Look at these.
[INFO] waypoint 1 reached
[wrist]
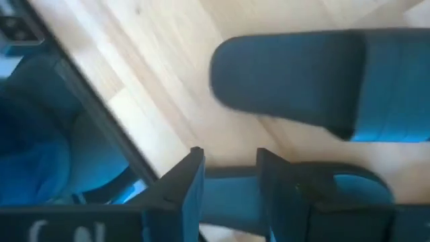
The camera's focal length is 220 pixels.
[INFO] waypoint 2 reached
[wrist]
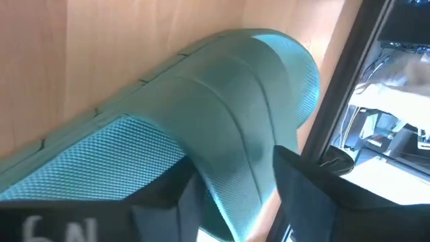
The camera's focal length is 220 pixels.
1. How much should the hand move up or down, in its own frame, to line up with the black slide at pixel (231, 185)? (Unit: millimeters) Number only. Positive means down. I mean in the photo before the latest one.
107
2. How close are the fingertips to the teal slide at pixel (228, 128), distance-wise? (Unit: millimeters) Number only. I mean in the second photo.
20
